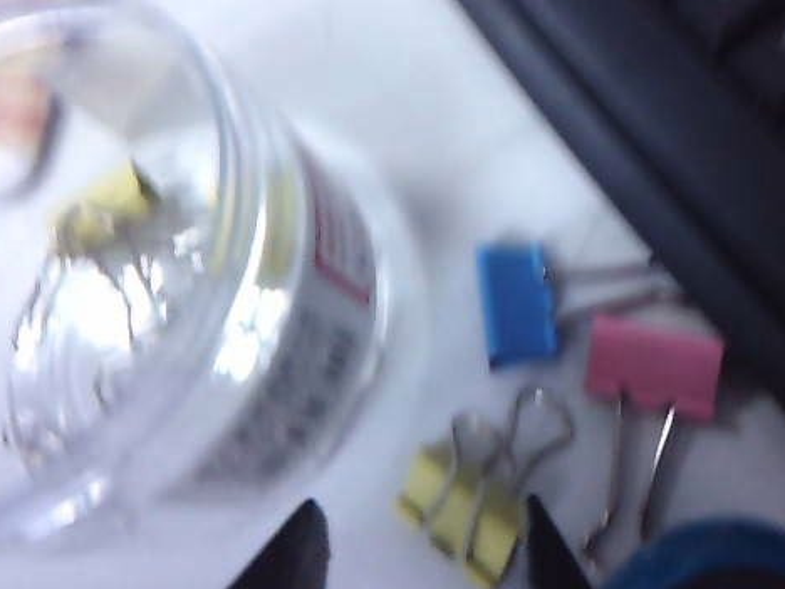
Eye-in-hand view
Question: If the image is cropped to the columns between its left edge and the pink clip at [663, 368]'s center, is the blue clip at [514, 271]'s center inside the crop?
Answer: yes

Question: In a pixel editor, which arrow, right or left, would you hold to drag a marker placed on the blue clip at [514, 271] over to the pink clip at [663, 368]?
Answer: right

